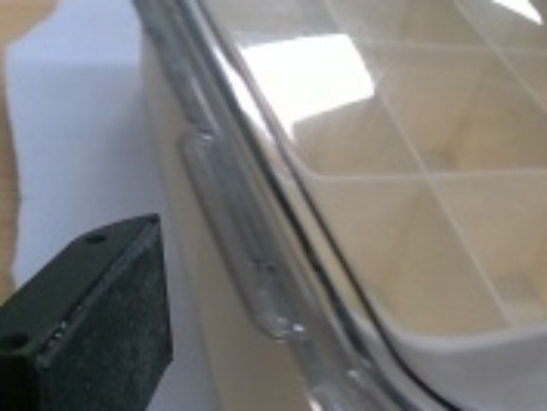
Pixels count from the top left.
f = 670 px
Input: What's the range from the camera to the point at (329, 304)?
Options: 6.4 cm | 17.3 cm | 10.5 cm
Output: 10.5 cm
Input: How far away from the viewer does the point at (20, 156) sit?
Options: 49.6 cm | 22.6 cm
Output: 22.6 cm
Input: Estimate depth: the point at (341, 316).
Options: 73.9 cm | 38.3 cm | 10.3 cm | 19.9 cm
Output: 10.3 cm
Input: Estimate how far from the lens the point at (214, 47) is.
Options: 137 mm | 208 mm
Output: 137 mm
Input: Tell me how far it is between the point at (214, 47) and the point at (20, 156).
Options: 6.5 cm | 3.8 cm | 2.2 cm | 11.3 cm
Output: 11.3 cm
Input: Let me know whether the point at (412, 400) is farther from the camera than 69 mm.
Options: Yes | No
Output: Yes
